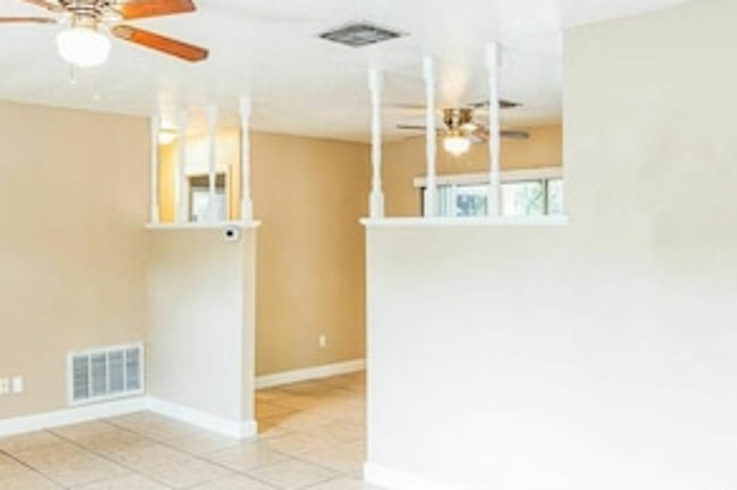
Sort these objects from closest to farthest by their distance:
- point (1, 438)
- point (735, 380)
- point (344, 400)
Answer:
1. point (735, 380)
2. point (1, 438)
3. point (344, 400)

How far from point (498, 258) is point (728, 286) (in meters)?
1.11

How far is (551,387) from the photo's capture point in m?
3.82

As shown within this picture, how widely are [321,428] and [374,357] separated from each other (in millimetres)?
1566

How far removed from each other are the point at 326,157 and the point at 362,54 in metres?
3.90

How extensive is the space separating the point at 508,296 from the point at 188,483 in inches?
88.1

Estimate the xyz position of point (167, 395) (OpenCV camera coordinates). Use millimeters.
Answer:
(-1714, 1269, 6152)

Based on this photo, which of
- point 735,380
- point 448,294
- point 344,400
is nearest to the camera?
point 735,380

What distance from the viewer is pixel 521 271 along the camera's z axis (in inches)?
155

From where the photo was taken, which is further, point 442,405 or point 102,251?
point 102,251

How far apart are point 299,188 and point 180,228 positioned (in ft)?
6.50

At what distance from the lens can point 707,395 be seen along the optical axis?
3339mm

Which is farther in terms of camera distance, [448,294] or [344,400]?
[344,400]

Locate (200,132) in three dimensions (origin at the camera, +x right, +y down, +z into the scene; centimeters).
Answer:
(-167, -110, 716)

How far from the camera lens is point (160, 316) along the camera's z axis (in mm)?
6207

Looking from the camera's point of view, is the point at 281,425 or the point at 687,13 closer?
the point at 687,13

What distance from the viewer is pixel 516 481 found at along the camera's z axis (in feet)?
13.0

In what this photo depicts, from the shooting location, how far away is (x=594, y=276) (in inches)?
144

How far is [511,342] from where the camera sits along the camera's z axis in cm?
397

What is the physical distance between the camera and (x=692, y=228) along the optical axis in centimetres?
338

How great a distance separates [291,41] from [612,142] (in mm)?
1665

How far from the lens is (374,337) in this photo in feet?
15.1

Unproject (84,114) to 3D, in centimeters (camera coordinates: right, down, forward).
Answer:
(-234, -106, 586)
